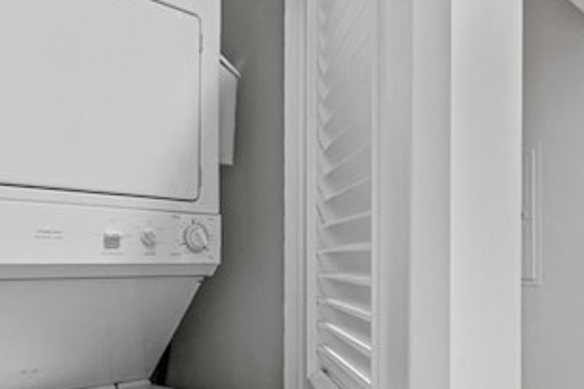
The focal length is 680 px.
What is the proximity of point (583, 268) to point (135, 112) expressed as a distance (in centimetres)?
259

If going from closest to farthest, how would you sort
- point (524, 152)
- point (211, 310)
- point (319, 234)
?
point (319, 234)
point (211, 310)
point (524, 152)

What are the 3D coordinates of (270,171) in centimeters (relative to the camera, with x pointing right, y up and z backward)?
(-4, 5, -155)

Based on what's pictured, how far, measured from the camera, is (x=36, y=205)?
1.22 m

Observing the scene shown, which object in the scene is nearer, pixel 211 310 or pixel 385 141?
pixel 385 141

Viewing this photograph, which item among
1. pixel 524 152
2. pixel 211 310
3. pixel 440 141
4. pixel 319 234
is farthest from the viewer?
pixel 524 152

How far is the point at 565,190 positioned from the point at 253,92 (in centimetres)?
224

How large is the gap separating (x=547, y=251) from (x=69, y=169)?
8.85 ft

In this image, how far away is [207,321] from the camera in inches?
66.2

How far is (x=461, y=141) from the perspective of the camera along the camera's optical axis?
6.42ft

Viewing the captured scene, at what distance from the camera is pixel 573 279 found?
325cm

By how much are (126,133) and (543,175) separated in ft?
8.49

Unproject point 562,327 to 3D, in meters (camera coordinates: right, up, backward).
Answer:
(1.36, -0.66, -3.26)

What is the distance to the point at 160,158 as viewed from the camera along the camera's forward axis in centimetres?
138

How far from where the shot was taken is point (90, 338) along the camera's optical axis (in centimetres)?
146

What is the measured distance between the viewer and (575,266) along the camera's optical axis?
324 cm

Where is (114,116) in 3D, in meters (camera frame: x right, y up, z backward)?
(-0.32, 0.14, -1.33)

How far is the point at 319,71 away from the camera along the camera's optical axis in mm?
1309

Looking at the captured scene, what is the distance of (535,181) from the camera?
3.41m

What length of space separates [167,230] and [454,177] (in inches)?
34.5

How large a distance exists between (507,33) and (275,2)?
941 mm

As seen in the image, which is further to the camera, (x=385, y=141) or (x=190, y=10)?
(x=190, y=10)

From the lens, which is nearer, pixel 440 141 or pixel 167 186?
pixel 440 141
